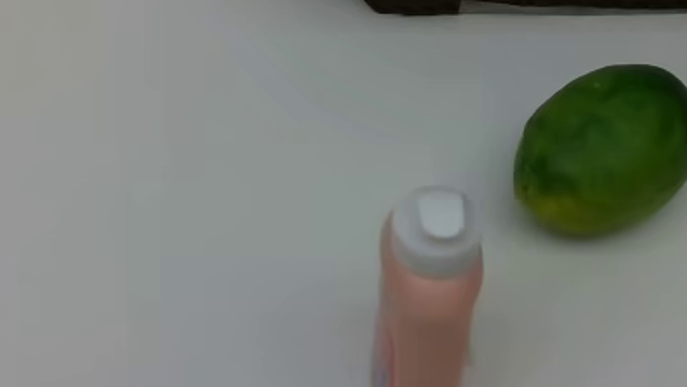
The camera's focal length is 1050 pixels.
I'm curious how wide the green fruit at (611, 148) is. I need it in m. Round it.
0.08m or so.
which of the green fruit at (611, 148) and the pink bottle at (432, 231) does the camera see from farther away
Farther: the green fruit
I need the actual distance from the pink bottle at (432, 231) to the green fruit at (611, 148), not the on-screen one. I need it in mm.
That's roughly 128mm.
